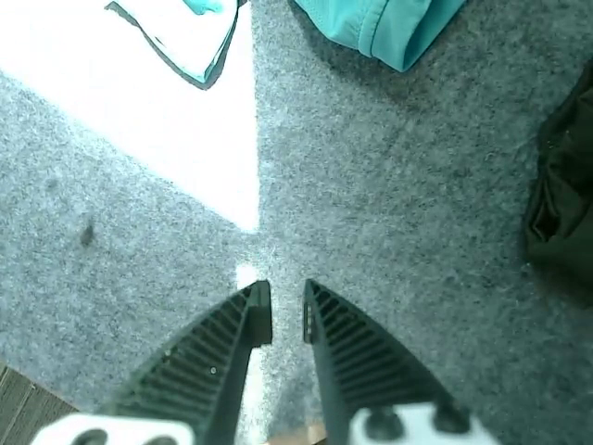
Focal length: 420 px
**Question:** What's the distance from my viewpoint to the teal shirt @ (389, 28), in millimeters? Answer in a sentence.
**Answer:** The teal shirt @ (389, 28) sits about 200 millimeters away.

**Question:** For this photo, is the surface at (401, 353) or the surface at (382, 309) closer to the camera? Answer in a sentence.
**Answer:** The nearer one is the surface at (401, 353).

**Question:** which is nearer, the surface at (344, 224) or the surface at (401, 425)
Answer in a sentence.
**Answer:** The nearer one is the surface at (401, 425).

